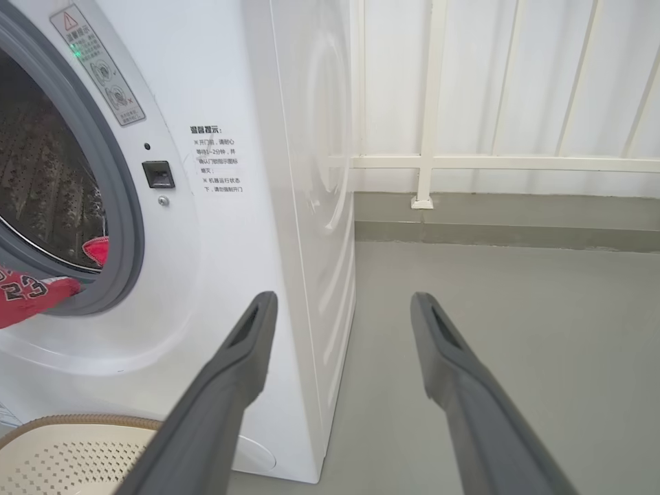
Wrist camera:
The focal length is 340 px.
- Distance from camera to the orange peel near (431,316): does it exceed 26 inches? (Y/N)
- No orange peel in view
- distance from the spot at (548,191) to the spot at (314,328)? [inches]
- 48.2 inches
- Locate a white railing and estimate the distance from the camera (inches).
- (554,164), 43.0 inches
